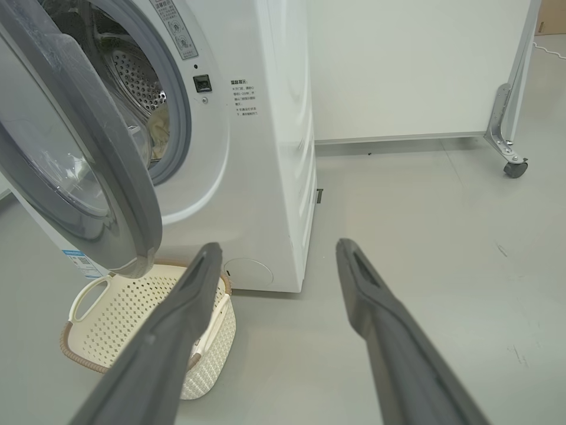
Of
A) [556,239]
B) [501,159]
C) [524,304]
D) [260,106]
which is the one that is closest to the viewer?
[260,106]

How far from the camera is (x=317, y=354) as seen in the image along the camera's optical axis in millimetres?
556

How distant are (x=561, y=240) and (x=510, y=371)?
0.41 meters

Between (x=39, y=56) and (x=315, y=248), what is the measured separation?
2.182ft

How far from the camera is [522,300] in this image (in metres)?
0.59

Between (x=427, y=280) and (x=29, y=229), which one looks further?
(x=29, y=229)

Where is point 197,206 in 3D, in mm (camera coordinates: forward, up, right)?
(528, 11, -155)

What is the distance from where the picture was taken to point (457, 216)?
0.80m

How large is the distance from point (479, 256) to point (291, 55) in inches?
24.17

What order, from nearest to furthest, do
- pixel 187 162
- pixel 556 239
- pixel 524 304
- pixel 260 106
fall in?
pixel 260 106 < pixel 187 162 < pixel 524 304 < pixel 556 239

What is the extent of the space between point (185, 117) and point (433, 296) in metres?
0.60

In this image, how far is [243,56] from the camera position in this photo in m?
0.35

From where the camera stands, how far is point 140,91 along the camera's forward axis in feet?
2.41

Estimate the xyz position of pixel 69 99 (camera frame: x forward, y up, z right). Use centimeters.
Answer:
(21.8, 8.7, -16.5)

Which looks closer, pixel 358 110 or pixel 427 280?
pixel 427 280

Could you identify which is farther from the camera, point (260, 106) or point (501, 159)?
point (501, 159)

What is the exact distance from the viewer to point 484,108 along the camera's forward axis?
3.174 ft

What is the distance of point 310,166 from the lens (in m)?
0.78

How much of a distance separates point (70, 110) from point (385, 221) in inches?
29.94

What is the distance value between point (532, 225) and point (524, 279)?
19.9cm

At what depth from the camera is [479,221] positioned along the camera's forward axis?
2.551ft

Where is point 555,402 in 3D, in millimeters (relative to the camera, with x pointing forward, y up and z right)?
(442, -299, 430)

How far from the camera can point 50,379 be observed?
0.60m
